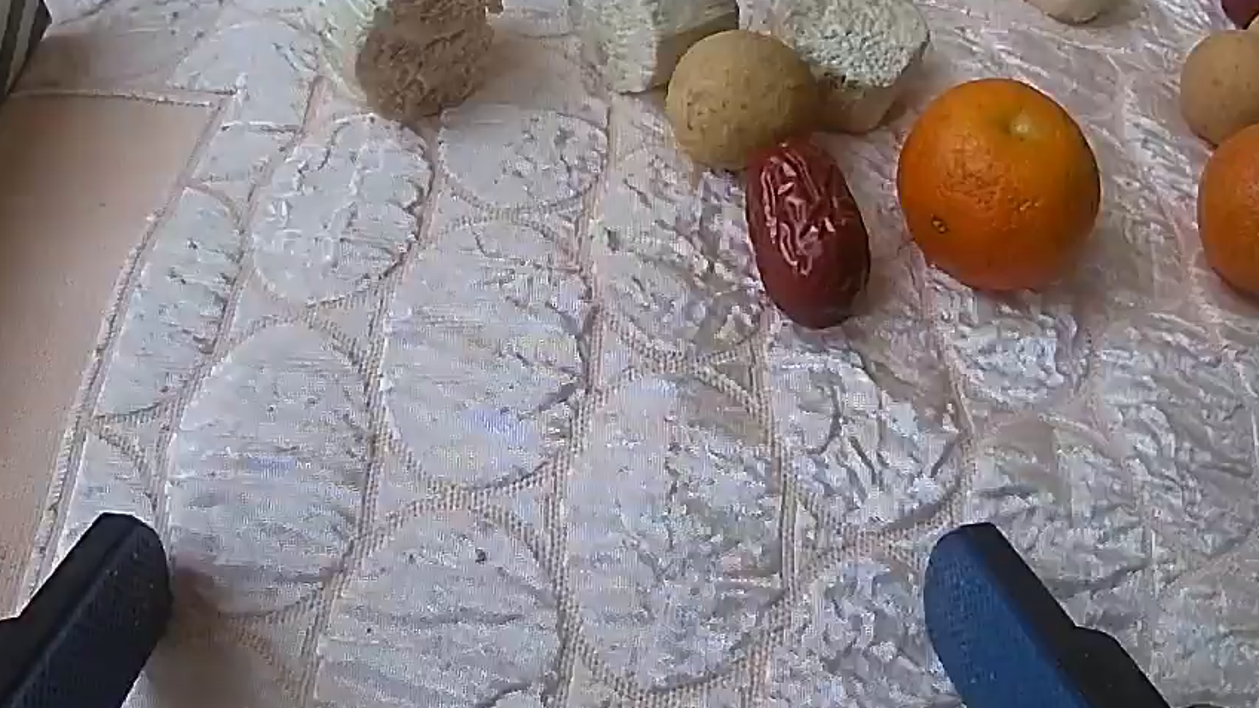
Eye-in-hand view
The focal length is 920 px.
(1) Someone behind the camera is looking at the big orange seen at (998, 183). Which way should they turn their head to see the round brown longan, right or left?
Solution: Left
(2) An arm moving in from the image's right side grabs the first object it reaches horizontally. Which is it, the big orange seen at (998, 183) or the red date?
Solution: The big orange
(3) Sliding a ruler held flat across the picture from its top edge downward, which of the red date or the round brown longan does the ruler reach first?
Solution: The round brown longan
